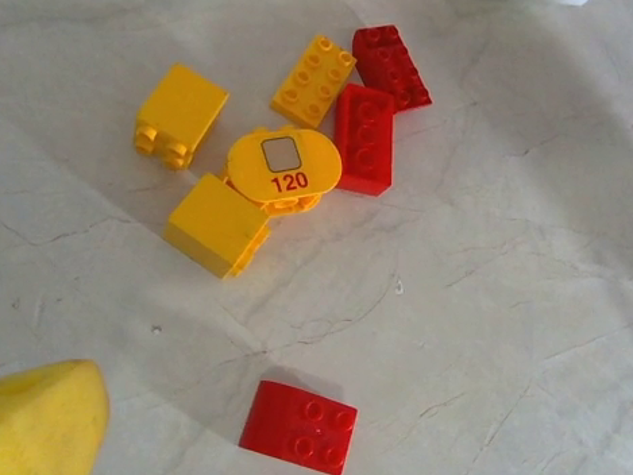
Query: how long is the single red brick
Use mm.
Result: 50 millimetres.
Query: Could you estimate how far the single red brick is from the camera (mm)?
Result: Depth: 250 millimetres.
